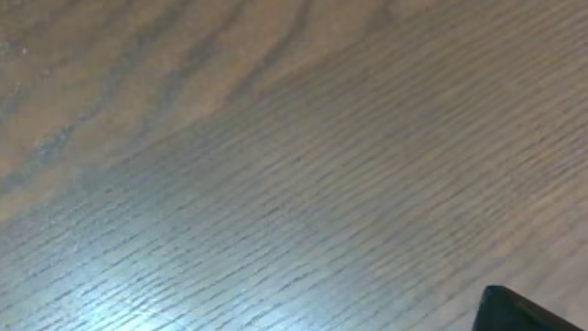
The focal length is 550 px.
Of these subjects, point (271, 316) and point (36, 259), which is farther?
point (271, 316)

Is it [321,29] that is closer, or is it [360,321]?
[321,29]

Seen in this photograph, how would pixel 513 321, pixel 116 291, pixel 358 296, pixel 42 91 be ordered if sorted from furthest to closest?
pixel 358 296
pixel 116 291
pixel 42 91
pixel 513 321

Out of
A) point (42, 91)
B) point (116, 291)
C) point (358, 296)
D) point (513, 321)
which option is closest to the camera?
point (513, 321)

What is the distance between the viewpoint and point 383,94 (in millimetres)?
248

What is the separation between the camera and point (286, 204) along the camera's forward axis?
0.251m

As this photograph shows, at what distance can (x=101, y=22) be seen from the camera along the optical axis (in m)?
0.217

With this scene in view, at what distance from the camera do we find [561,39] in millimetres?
258

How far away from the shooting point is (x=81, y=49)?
218 millimetres

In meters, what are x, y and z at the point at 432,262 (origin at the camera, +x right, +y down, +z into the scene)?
(0.063, 0.045, 0.272)

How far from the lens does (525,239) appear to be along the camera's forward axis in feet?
0.911

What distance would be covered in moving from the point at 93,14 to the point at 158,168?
0.072 metres

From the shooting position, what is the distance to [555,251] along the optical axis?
0.282 metres

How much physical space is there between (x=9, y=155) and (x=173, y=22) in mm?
93

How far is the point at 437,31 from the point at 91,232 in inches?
6.97

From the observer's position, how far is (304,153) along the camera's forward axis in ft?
0.812

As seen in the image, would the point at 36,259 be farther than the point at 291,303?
No

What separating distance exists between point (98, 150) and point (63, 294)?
7.0 centimetres

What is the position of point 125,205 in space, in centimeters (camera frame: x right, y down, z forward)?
(-7.6, 1.8, 23.7)

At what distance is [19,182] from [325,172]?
0.447ft

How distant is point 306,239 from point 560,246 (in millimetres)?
121

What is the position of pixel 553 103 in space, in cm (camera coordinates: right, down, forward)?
(11.5, -2.9, 26.4)

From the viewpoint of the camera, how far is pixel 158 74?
22.7cm
